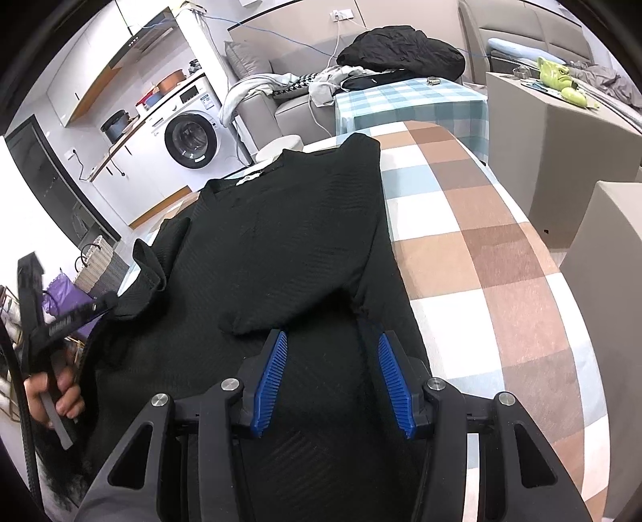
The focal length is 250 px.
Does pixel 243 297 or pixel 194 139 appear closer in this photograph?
pixel 243 297

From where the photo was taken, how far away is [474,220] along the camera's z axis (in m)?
0.216

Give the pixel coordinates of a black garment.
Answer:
[401, 51]

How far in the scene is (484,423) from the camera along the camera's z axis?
63 millimetres

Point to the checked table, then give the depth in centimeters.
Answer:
(501,281), 17.2 centimeters

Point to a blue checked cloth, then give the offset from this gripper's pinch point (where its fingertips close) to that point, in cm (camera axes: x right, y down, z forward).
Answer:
[409,104], offset (29.0, -68.0, 59.2)

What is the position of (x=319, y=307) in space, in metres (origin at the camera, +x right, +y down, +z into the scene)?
(-0.010, 0.025, 0.199)

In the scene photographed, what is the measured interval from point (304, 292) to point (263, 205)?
18.2 cm

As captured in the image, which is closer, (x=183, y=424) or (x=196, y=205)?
(x=183, y=424)

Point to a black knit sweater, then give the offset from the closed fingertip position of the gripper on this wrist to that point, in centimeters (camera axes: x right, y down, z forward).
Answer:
(289,241), offset (-4.6, -7.6, 13.3)

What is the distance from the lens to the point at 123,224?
7.202 ft

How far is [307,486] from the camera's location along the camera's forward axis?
0.386ft

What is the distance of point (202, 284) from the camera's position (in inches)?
10.70

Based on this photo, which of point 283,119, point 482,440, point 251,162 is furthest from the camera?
point 251,162

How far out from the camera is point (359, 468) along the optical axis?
12.1 centimetres

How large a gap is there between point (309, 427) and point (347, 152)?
12.16 inches

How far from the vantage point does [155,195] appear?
1.985 meters

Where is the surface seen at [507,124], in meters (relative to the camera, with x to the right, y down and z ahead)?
(0.529, -0.457, 0.487)

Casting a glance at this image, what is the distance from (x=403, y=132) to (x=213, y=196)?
367mm

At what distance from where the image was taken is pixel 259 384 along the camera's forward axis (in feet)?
0.262

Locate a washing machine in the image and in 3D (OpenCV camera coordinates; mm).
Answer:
[193,138], at (-1121, -1129, 1539)

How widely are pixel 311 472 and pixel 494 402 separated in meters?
0.124
